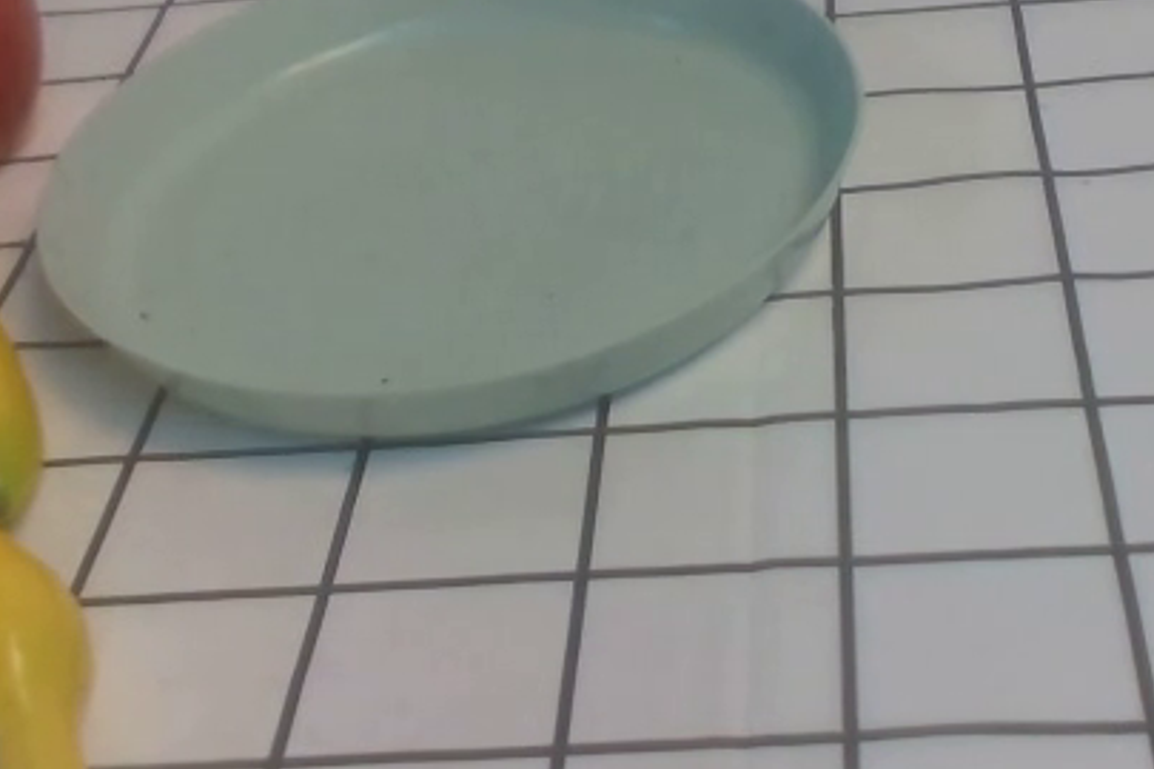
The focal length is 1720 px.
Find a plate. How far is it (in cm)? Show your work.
Location: (454, 192)
Edges: (54, 292), (858, 91)
Apparent size = sqrt((858 - 54)**2 + (292 - 91)**2) = 829 px
Actual size ~ 17.7 cm
Distance = focal length * actual size / apparent size = 1720 * 17.7 / 829 = 36.7 cm
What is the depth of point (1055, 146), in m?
0.39
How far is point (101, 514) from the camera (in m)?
0.33
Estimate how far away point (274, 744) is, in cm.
28.6
